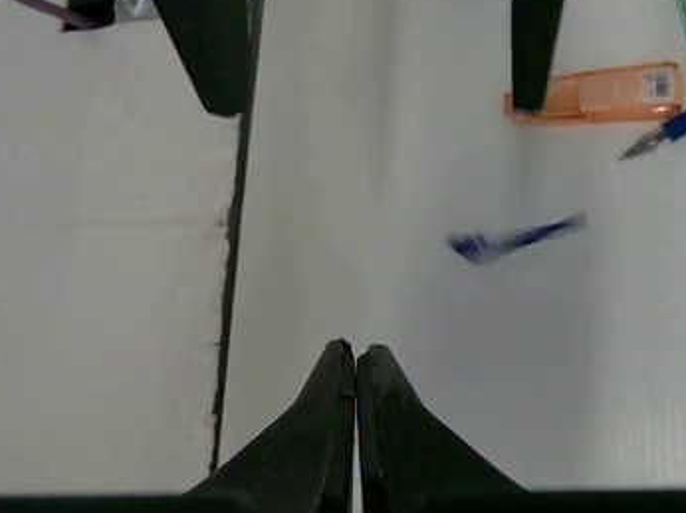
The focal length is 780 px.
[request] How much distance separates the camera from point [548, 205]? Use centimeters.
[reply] 37.9 cm
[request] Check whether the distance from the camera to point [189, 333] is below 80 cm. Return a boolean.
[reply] True
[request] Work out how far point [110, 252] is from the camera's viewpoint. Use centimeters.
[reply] 44.7 cm
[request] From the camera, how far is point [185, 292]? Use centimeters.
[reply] 42.8 cm
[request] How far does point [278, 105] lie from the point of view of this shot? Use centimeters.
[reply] 43.6 cm
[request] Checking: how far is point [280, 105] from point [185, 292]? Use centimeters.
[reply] 11.5 cm
